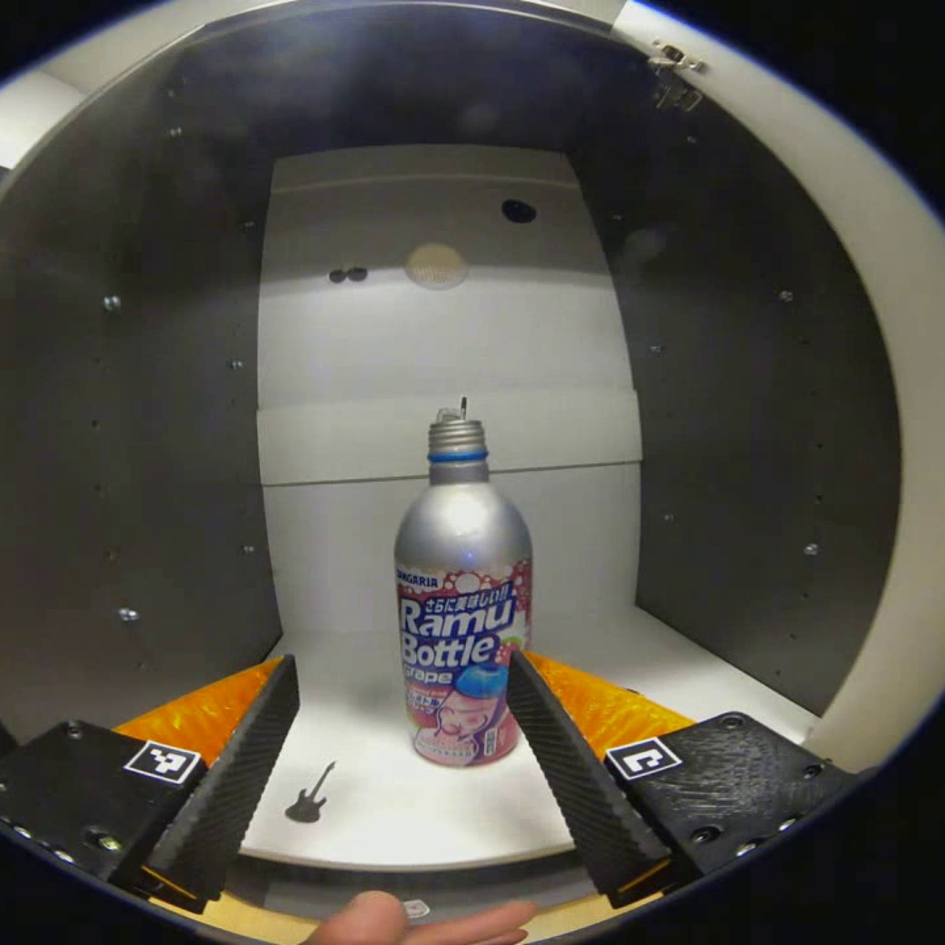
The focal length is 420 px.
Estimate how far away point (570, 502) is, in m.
0.344
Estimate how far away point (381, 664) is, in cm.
29.9
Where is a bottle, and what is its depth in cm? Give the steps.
Position in the image: (463, 536)
Endpoints: (397, 582), (530, 582)
Apparent size = 530 - 397 = 133 px
True size ≈ 5.6 cm
Depth = focal length * true size / apparent size = 420 * 5.6 / 133 = 17.7 cm
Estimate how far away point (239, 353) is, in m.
0.309
